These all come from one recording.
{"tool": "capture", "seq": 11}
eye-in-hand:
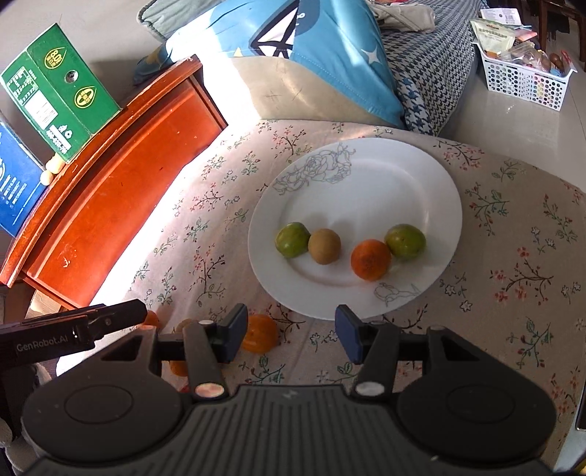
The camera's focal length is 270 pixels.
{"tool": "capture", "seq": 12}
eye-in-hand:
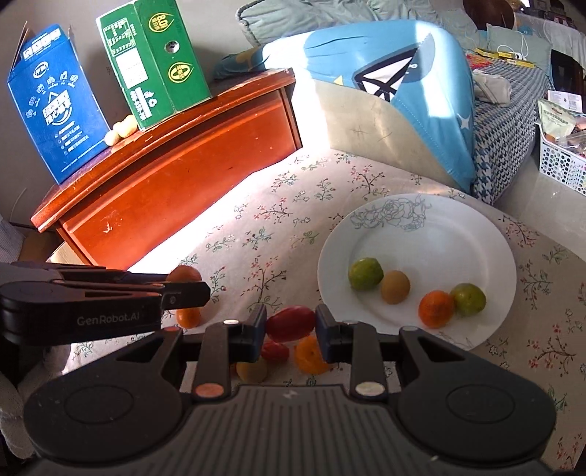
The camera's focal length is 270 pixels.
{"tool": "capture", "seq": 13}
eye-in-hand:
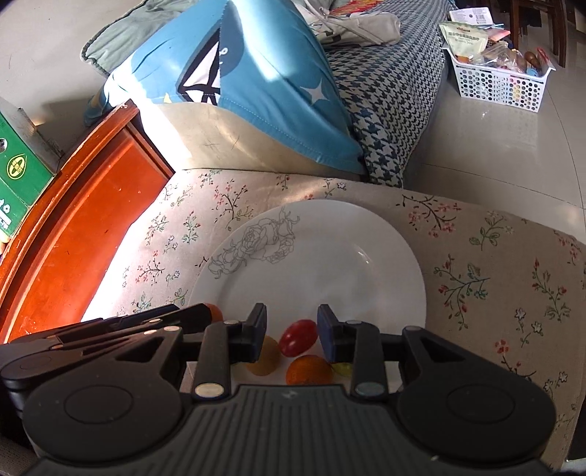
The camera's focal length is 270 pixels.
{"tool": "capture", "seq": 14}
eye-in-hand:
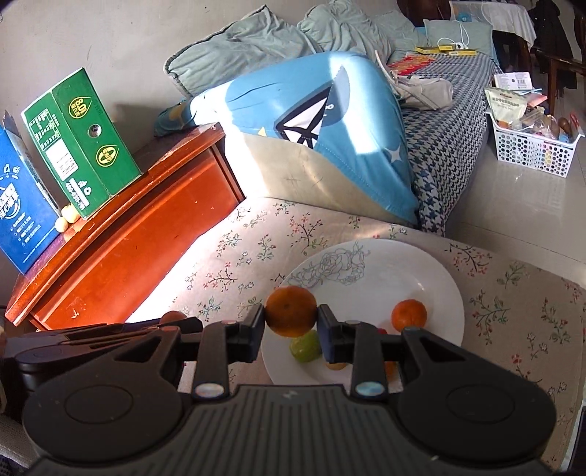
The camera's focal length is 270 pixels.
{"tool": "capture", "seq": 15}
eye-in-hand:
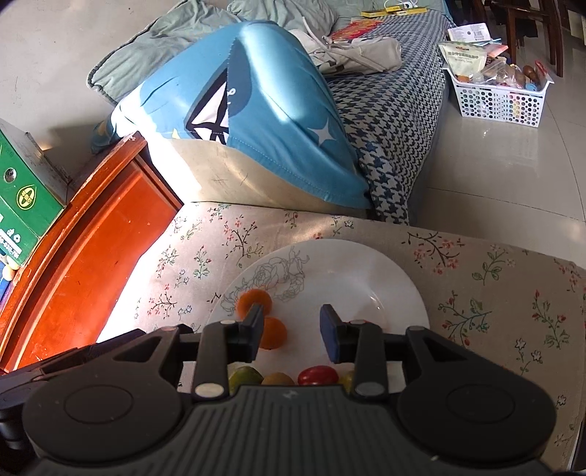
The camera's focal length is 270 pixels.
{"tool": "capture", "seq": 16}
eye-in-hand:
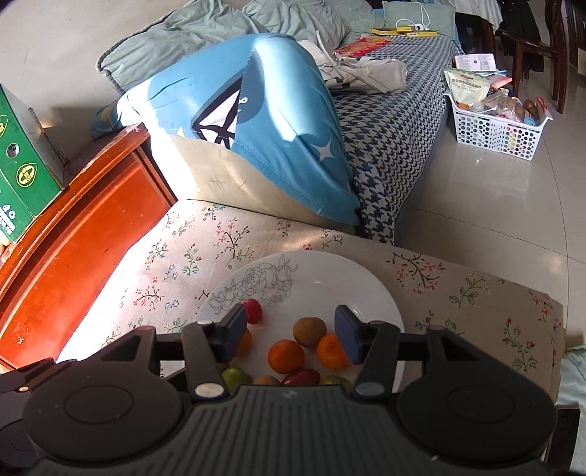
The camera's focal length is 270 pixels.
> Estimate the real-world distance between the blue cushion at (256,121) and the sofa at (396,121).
That's roughly 32.7 cm.
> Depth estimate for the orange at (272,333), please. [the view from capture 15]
It's about 22.0 cm away.
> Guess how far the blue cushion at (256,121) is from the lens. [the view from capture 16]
It's 23.9 cm away.
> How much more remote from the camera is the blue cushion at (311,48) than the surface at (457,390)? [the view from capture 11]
Something like 20.5 cm.
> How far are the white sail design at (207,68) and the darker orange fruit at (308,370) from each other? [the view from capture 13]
Estimated: 27.3 cm.
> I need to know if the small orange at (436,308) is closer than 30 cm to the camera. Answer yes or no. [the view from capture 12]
Yes
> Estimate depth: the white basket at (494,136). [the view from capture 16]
Around 74.6 cm.
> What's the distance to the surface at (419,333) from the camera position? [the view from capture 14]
That's 8.0 cm.
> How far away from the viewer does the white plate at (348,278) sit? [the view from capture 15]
The white plate at (348,278) sits about 23.5 cm away.
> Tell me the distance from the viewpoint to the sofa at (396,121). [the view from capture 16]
About 44.2 cm.
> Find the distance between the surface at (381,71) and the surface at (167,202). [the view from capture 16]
Approximately 46.7 cm.
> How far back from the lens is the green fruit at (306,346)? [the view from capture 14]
That's 23.6 cm.
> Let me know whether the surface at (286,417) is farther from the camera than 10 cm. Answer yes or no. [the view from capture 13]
No
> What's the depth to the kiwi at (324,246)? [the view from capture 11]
22.1 cm or so.
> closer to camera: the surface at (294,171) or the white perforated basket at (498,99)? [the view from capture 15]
The surface at (294,171), it seems.
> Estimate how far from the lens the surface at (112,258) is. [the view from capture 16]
I'd estimate 38.9 cm.
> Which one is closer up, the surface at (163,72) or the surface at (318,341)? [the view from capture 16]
It looks like the surface at (318,341) is nearer.
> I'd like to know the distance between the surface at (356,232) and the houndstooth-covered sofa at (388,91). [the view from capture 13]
Looks like 29.1 cm.
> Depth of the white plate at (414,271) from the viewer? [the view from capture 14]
Depth: 26.8 cm.
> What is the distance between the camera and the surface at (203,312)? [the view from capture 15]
Maybe 29.4 cm.
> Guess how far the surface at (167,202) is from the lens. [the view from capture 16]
It's about 45.9 cm away.
